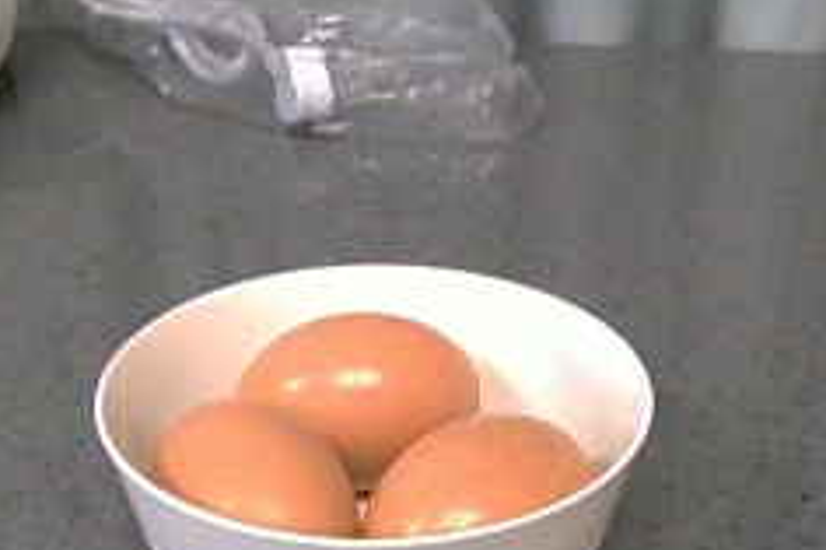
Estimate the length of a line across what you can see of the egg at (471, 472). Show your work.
Real span ≈ 4.5 cm
Edges: (367, 502), (576, 442)
Span in pixels = √((576 − 367)² + (502 − 442)²) = 217 px
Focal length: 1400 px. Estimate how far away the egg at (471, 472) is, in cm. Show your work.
Distance from the camera = focal length × real span / span in pixels = 1400 × 4.5 / 217 = 29.0 cm
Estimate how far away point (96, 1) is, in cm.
67.5
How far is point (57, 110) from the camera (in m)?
0.60
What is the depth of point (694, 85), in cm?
64.5
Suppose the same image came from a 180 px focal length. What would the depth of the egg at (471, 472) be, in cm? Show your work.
Distance from the camera = focal length × real span / span in pixels = 180 × 4.5 / 217 = 3.7 cm
